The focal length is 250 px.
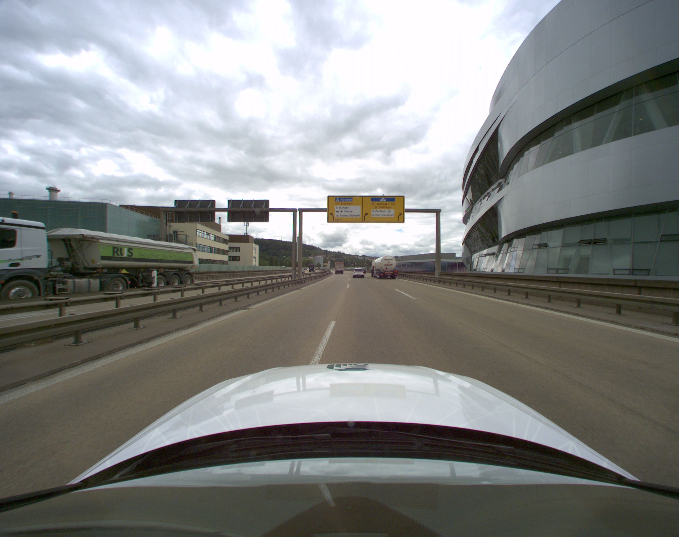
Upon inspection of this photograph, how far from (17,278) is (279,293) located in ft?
34.2

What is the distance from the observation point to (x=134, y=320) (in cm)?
712

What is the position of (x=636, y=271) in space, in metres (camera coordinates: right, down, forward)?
(31.55, 0.51, 27.40)

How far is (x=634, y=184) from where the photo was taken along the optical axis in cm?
2736

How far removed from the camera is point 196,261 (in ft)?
64.9

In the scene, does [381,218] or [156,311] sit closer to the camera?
[156,311]

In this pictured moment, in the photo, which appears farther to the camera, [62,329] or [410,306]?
[410,306]

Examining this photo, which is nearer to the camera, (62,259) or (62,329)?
(62,329)

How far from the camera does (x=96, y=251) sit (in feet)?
41.9

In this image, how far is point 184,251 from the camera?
18238 millimetres

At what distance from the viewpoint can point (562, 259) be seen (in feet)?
110

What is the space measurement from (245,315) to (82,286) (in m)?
9.07

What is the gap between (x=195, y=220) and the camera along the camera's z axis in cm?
2791

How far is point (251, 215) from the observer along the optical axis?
90.8 feet

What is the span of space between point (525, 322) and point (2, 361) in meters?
10.8

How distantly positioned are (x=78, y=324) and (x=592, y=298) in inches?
517

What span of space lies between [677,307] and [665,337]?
135 centimetres

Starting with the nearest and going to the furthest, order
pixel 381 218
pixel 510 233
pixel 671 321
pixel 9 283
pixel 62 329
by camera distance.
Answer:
pixel 62 329
pixel 671 321
pixel 9 283
pixel 381 218
pixel 510 233

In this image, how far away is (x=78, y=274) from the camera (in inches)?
445

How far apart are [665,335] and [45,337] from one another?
11.9 metres

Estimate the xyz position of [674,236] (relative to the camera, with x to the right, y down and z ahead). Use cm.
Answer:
(3392, -310, 2606)

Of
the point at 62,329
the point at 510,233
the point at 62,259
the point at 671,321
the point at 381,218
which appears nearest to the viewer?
the point at 62,329

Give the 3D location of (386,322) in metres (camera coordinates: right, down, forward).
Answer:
(1.18, 1.53, 7.16)
